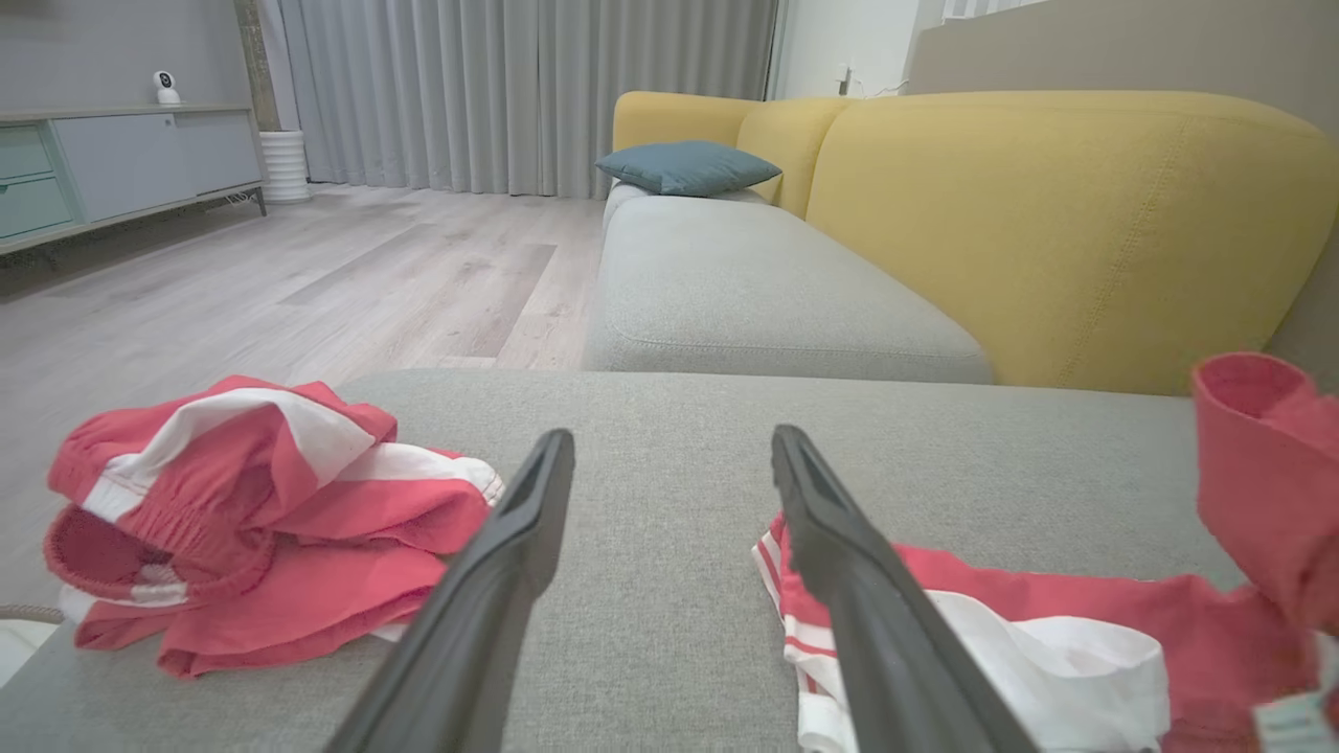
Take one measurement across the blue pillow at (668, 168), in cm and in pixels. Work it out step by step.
Real size ~ 63.1 cm
Opposite edges: (598, 168), (777, 168)
Size in the image = 777 - 598 = 179 px
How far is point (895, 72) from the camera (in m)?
1.681
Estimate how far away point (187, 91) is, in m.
2.328
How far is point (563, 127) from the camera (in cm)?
340.0
